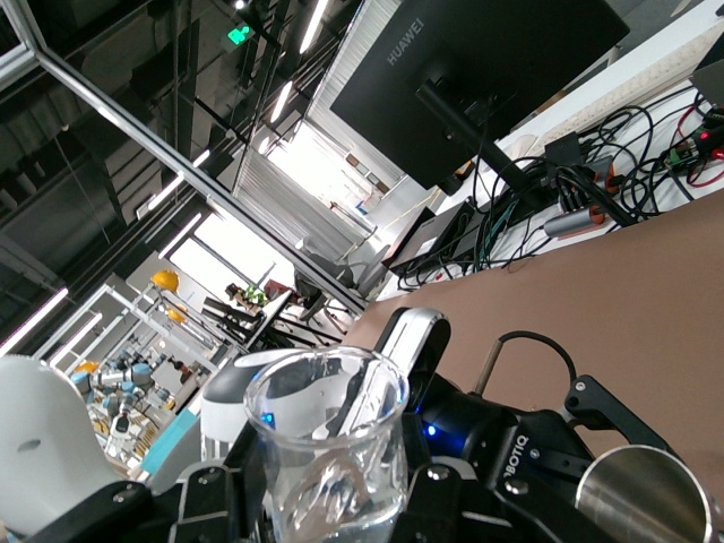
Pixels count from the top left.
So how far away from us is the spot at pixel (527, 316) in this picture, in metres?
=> 0.63 metres
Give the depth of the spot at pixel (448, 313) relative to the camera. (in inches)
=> 34 inches
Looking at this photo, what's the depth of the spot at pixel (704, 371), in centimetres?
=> 36 centimetres
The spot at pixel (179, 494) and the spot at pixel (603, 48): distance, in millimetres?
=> 860 millimetres
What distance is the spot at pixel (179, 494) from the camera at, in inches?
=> 5 inches
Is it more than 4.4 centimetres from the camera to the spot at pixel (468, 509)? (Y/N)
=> Y
